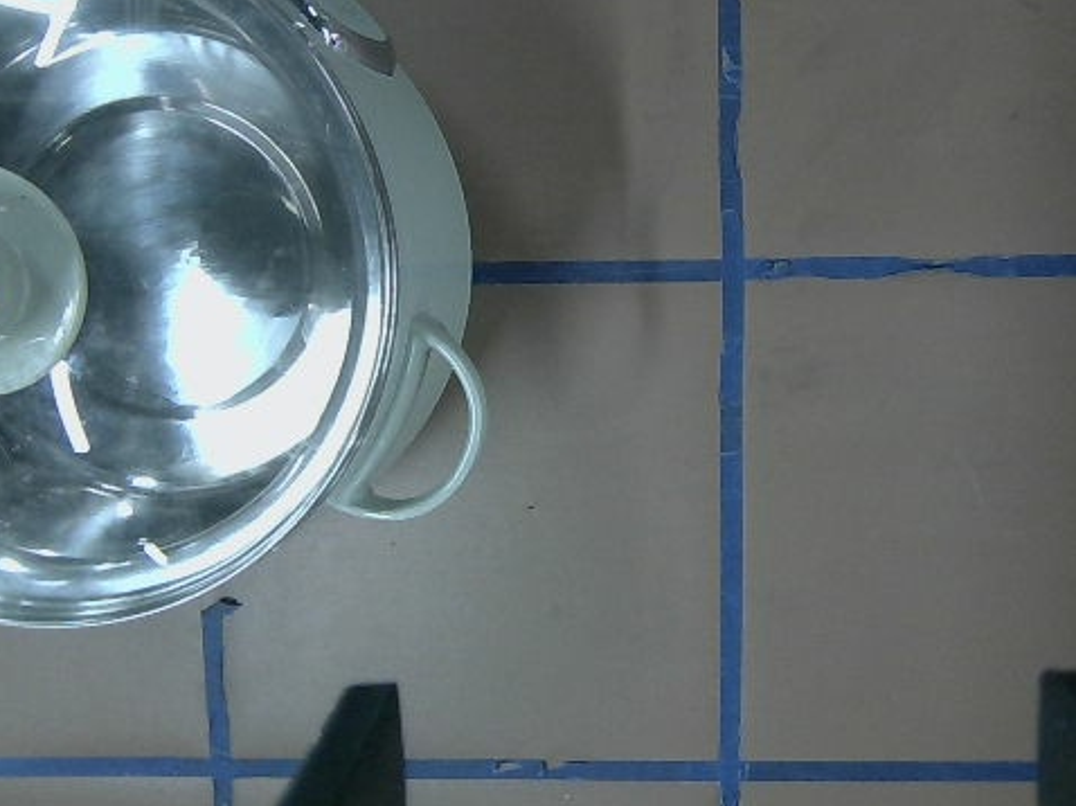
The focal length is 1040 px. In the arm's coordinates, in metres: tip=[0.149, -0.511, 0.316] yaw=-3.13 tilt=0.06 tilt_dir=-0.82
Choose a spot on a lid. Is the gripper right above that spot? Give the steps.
Lid: pixel (147, 210)
Going straight down, the gripper lands at: (690, 413)
Gap right in the picture ≈ -0.219 m
Gap up in the picture ≈ 0.094 m
Picture right, in the arm's axes = (cos(yaw), sin(yaw)) = (cos(-3.13), sin(-3.13)) = (-1.000, -0.012)
Picture up, in the arm's axes = (-sin(yaw), cos(yaw)) = (0.012, -1.000)
Move = gap right × picture right + gap up × picture up = -0.219 × (-1.000, -0.012) + 0.094 × (0.012, -1.000) = (0.220, -0.091) m
Target = tip + move = (0.149, -0.511) + (0.220, -0.091) = (0.369, -0.602) m
Distance to move = √(0.220² + (-0.091)²) = 0.238 m
Lined up (within 0.02 m)? 0.238 ≥ 0.02, so no
